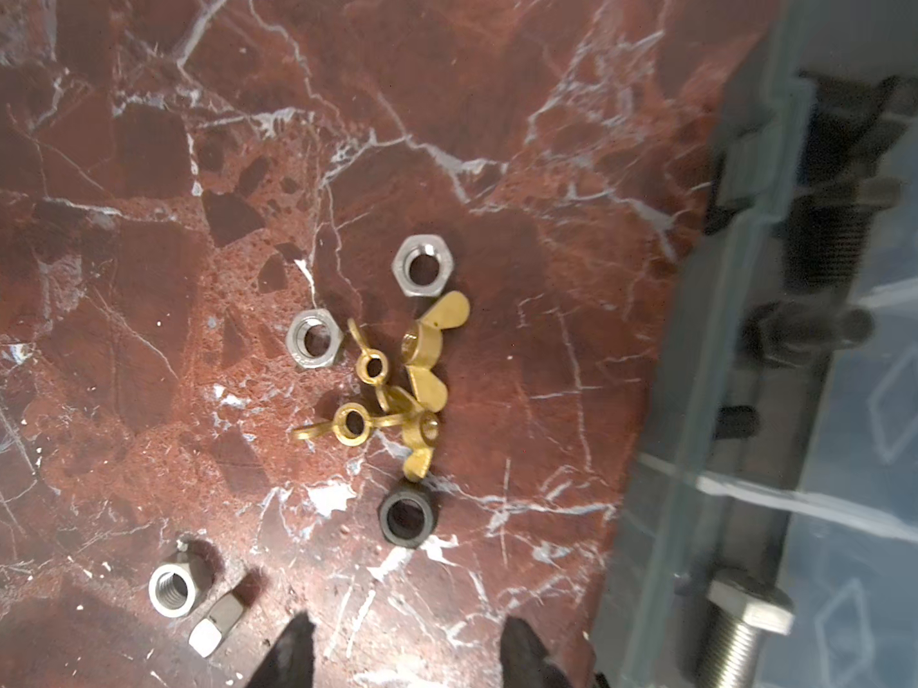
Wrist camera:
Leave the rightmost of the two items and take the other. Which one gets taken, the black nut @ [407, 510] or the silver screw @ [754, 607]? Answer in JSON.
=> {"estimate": "the black nut"}
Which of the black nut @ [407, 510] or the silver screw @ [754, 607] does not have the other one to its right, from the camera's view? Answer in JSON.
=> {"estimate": "the silver screw"}
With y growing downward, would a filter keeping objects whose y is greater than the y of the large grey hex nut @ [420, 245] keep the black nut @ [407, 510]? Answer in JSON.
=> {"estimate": "yes"}
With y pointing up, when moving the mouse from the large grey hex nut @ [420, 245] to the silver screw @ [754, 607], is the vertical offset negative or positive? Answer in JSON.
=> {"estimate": "negative"}
